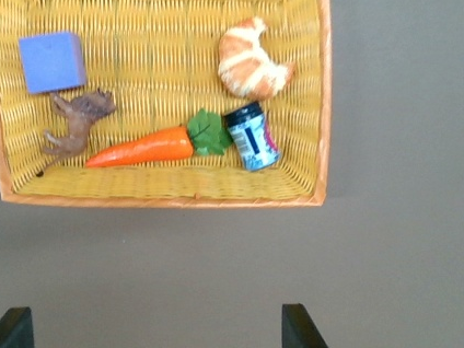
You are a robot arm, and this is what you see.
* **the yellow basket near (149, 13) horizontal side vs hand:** Left
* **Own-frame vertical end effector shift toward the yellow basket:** Up
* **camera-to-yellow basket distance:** 20.7 inches
